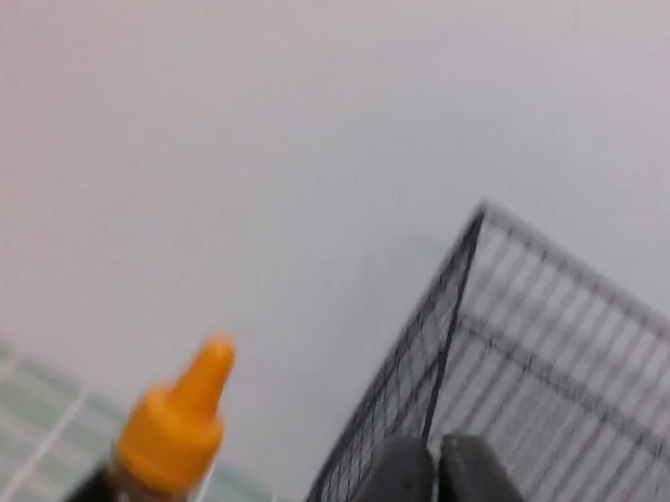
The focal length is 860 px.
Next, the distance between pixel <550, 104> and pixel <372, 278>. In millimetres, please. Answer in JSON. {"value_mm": 151}
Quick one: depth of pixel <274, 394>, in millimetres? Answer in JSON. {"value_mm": 559}
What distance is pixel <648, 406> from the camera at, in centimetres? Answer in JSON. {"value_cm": 54.4}
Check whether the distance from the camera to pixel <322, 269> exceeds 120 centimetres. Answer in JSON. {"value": false}
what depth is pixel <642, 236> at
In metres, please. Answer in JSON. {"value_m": 0.520}
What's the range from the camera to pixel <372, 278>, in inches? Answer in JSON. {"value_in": 21.1}
